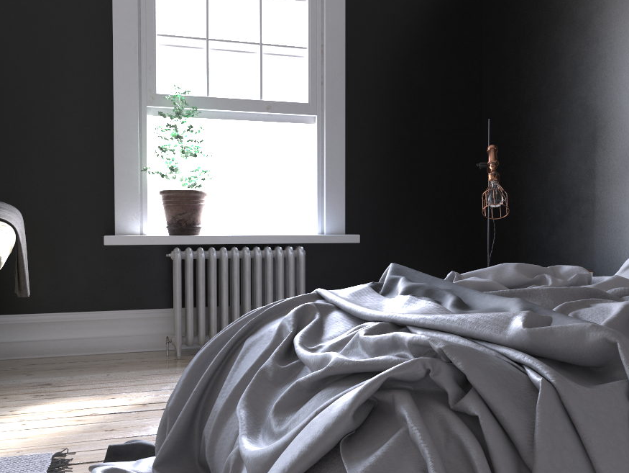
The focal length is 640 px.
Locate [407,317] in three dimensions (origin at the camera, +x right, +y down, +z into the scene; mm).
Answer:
(268, 233, 1818)

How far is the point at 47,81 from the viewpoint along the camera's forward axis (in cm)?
483

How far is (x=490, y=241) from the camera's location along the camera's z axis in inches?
227

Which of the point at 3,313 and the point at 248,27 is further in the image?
the point at 248,27

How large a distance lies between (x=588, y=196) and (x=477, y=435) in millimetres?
3714

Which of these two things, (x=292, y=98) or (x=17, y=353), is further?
(x=292, y=98)

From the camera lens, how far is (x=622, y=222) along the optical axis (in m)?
4.22

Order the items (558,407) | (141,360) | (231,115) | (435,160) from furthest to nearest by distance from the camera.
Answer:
(435,160) > (231,115) > (141,360) > (558,407)

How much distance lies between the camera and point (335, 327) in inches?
86.4

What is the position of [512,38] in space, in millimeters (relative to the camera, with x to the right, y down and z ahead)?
(1692, -1685, 5415)

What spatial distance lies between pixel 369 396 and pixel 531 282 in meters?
1.66

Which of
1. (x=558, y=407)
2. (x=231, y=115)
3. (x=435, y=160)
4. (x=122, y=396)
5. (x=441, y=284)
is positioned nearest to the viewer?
(x=558, y=407)

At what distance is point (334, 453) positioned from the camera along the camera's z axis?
138cm

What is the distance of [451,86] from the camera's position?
5794 millimetres

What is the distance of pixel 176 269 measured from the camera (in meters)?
4.74

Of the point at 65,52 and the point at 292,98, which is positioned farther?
the point at 292,98

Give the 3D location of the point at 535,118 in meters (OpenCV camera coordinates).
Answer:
(1.79, -0.95, 5.12)

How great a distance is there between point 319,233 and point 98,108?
1985 mm

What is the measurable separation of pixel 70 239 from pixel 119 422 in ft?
6.87

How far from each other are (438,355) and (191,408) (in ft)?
4.11

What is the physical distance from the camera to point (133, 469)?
96.6 inches

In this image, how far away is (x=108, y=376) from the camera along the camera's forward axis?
4.21 meters

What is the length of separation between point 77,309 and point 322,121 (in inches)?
96.8
